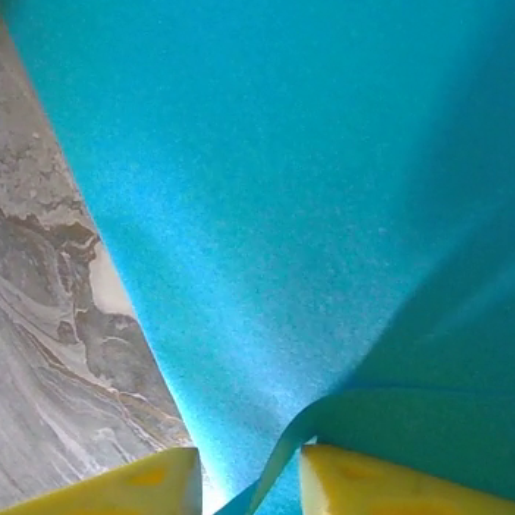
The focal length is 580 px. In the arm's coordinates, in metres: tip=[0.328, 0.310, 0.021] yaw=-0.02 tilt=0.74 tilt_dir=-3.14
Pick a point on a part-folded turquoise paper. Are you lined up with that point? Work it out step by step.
Part-folded turquoise paper: at (391, 150)
Spot straight below the gripper: (266, 463)
Gap right in the picture: about 0.017 m
Gap up in the picture: about 0.056 m
Picture right, in the arm's axes = (cos(yaw), sin(yaw)) = (cos(-0.02), sin(-0.02)) = (1.000, -0.020)
Picture up, in the arm's axes = (-sin(yaw), cos(yaw)) = (0.020, 1.000)
Move = gap right * picture right + gap up * picture up = 0.017 * (1.000, -0.020) + 0.056 * (0.020, 1.000) = (0.018, 0.056) m
Target = tip + move = (0.328, 0.310) + (0.018, 0.056) = (0.346, 0.366) m
Length of the move = sqrt(0.018^2 + 0.056^2) = 0.059 m
Lined up (within 0.02 m)? 0.059 >= 0.02, so no
